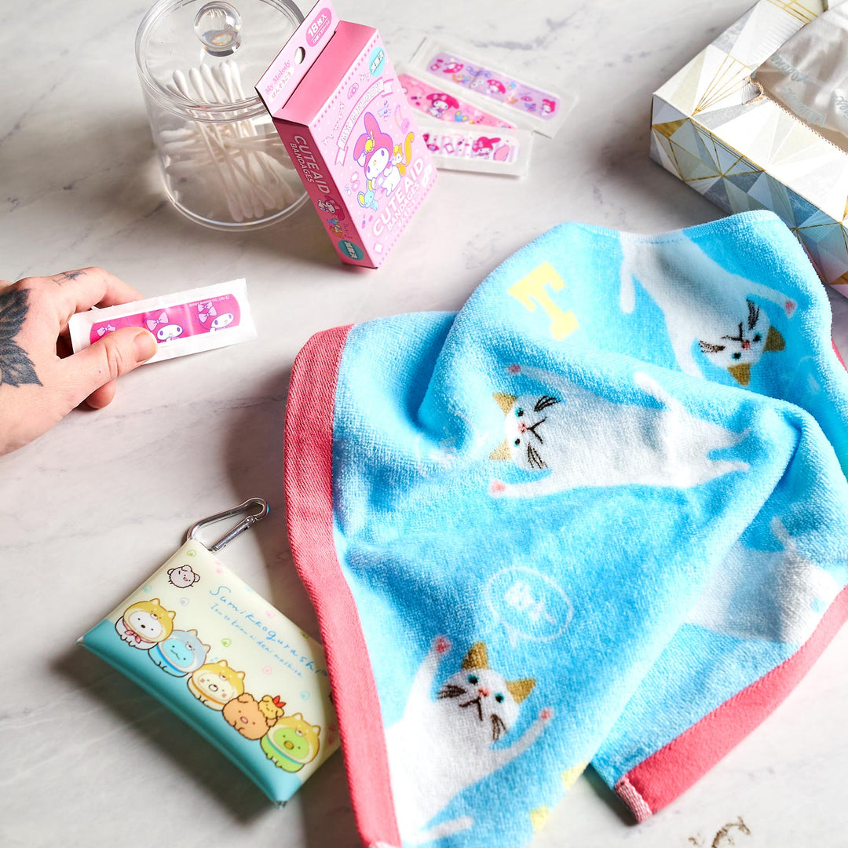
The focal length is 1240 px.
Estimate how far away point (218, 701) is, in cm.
52.6
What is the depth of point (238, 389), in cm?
61.5
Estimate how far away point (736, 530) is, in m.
0.53
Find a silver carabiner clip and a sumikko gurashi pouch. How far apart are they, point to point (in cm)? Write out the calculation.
Silver carabiner clip: pixel (237, 528), depth ≈ 57.8 cm
Sumikko gurashi pouch: pixel (226, 663), depth ≈ 53.3 cm
Offset in the image plane ≈ 5.5 cm
Depth offset = 57.8 - 53.3 = 4.5 cm
Distance = √(offset in the image plane² + depth offset²) = √(5.5² + 4.5²) = 7.1 cm
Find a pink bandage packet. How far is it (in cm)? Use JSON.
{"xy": [175, 319], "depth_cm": 61.7}
